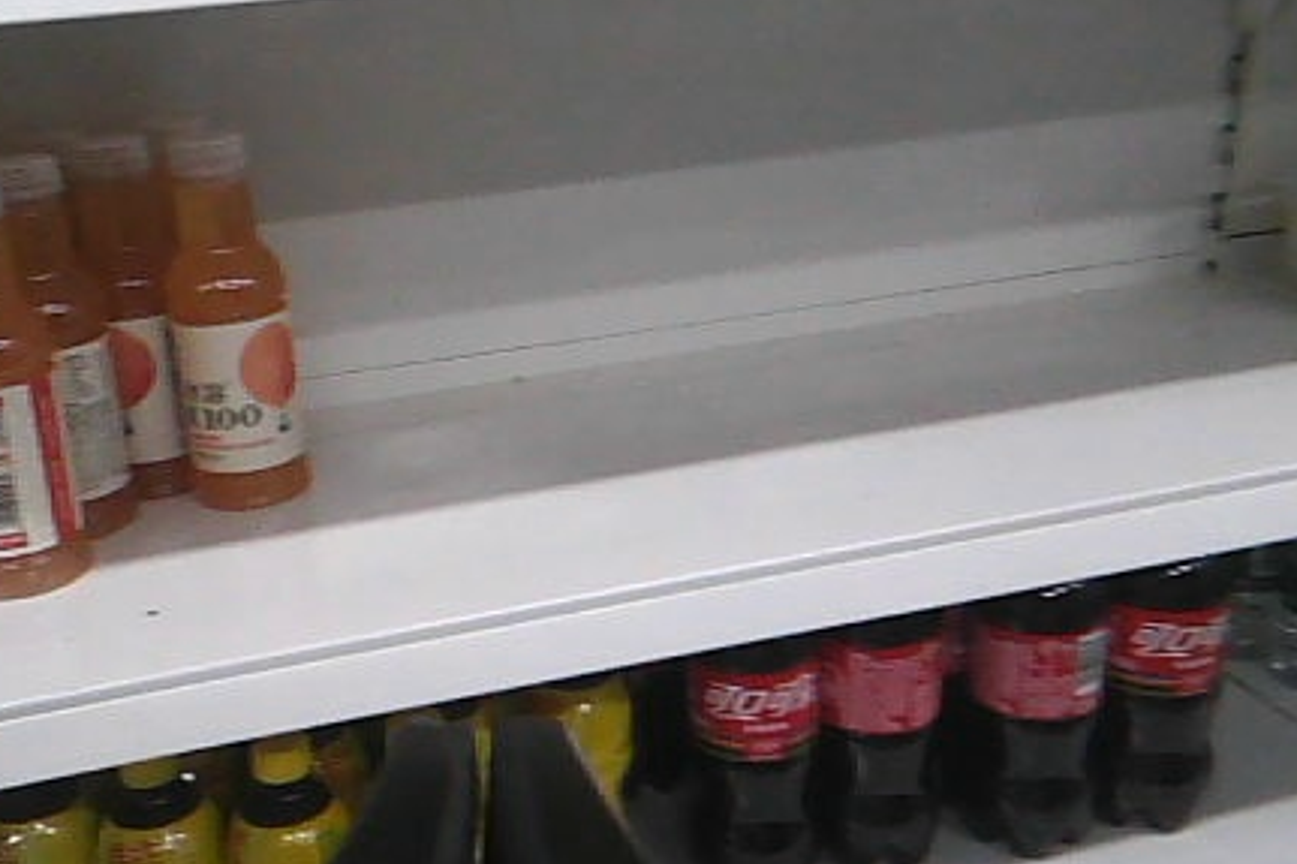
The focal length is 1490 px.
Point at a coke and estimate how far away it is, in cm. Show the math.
Pixel: (1169, 609)
Edges: (1108, 682), (1216, 696)
Size in the image = √((1216 − 1108)² + (696 − 682)²) = 109 px
Physical size ≈ 6.7 cm
Depth = focal length × physical size ÷ size in the image = 1490 × 6.7 ÷ 109 = 91.6 cm
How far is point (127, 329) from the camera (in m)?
0.786
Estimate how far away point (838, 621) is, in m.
0.692
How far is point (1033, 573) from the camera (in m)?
0.711
